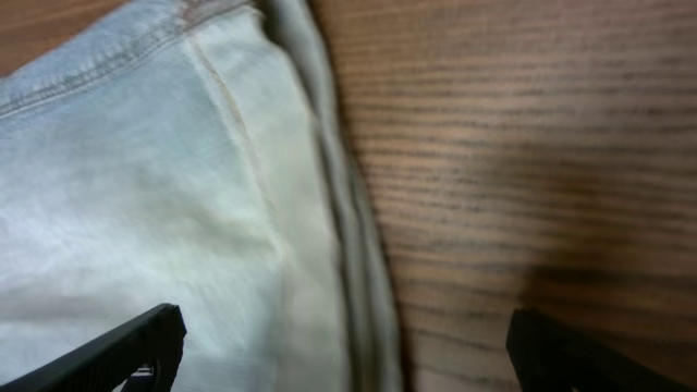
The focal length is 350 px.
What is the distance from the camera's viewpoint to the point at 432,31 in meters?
0.115

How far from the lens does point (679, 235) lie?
3.54 inches

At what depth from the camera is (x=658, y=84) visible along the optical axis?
9.1 centimetres

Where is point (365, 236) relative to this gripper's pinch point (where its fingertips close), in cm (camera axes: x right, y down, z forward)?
(0.7, -2.0, 3.3)

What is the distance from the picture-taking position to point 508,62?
0.347ft

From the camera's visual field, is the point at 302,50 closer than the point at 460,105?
No

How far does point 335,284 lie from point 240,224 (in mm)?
50

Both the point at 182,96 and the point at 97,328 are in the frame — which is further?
the point at 97,328

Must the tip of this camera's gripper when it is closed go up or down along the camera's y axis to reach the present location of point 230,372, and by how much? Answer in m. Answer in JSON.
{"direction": "down", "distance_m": 0.045}

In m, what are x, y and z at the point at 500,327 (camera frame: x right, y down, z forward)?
(0.048, 0.041, 0.109)

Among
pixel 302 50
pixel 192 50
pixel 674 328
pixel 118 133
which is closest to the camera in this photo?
pixel 674 328

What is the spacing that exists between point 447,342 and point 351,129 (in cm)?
8.1

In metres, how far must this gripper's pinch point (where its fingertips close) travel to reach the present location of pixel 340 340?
0.038

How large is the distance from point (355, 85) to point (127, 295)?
16.1 centimetres

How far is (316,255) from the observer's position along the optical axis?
0.131 m

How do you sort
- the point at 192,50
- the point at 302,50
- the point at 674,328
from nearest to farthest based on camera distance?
the point at 674,328, the point at 302,50, the point at 192,50

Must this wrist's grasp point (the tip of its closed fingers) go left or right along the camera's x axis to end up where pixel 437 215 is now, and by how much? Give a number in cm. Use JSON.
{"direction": "right", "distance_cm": 3.1}

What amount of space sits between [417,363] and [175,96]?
0.154 metres

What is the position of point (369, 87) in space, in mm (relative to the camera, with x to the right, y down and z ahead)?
(9, -38, 125)

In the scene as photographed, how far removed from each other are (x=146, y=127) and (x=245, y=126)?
0.066 m

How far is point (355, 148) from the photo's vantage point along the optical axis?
0.129 m

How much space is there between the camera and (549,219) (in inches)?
4.03

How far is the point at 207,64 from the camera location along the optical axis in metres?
0.153

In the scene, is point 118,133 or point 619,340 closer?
point 619,340

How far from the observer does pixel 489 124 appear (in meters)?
0.109

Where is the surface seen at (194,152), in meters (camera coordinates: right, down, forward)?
(-0.068, -0.019, 0.160)

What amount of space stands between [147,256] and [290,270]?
0.285ft
